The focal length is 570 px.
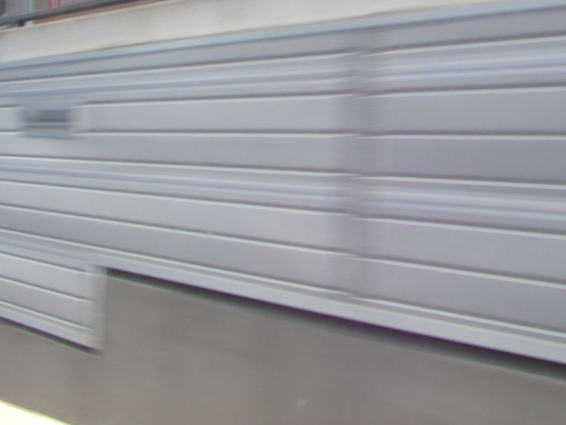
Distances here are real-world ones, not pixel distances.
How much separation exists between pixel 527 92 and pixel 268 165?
4.21 feet

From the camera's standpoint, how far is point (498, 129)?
6.61 ft

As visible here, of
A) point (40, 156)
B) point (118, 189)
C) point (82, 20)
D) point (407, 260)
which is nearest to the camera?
point (407, 260)

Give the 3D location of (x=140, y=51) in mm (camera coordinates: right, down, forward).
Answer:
(-788, -879, 3426)

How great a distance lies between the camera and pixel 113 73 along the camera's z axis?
3620 millimetres

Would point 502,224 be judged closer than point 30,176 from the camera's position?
Yes

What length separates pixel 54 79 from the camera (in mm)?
4046

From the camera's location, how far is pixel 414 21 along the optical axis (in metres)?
2.26

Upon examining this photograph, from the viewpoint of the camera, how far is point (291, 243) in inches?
107

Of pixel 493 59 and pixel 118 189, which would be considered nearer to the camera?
pixel 493 59

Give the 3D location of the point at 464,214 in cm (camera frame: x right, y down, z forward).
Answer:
(70, 1, 213)

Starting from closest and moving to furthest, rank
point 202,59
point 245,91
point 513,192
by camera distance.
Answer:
point 513,192, point 245,91, point 202,59

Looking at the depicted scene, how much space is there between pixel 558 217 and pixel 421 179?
0.57 meters

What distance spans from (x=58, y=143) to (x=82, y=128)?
310 millimetres

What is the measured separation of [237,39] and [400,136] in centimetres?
106

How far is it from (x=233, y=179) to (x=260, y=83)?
0.49 metres

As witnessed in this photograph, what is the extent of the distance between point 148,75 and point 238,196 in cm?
94

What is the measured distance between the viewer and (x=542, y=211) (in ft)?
6.34

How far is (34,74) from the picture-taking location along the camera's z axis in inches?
167

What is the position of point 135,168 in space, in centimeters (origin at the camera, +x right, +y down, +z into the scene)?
(-82, -24, 349)

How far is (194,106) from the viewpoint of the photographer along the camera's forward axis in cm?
315

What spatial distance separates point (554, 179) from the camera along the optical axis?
189cm

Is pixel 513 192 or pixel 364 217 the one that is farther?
pixel 364 217
